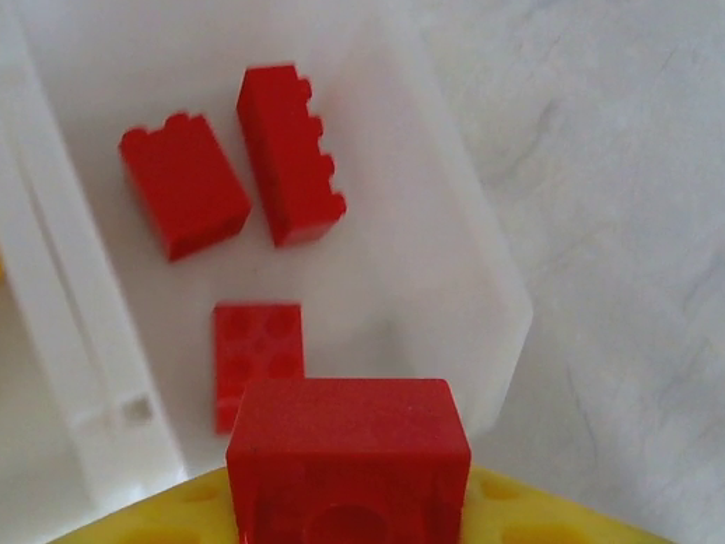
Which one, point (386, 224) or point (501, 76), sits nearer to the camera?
point (386, 224)

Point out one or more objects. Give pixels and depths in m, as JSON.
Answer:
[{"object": "red brick", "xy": [350, 464], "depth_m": 0.066}, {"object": "red tray", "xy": [498, 304], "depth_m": 0.169}]

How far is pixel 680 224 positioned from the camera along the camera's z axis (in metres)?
0.305

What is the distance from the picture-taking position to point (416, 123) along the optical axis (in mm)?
175

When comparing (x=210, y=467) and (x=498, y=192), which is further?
(x=498, y=192)

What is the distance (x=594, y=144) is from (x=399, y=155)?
0.154m

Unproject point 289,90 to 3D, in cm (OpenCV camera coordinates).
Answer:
(-2.8, -6.8, 20.8)

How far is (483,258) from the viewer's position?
16.8 cm

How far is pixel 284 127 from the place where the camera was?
8.05 inches

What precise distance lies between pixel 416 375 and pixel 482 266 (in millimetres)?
80

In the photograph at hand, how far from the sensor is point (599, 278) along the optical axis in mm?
279

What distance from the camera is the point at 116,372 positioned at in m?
0.127

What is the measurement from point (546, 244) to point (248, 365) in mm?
160

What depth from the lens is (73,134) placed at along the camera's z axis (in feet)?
0.665

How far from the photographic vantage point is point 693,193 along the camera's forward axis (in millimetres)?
312

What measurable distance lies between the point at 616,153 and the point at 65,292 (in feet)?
0.909

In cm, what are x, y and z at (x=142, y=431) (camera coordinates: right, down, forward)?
(-5.2, 3.8, 12.6)

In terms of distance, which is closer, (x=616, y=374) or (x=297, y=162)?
(x=297, y=162)
